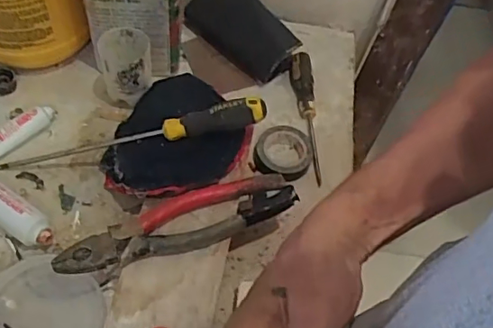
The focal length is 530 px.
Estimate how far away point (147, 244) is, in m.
0.488
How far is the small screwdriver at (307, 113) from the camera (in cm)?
62.6
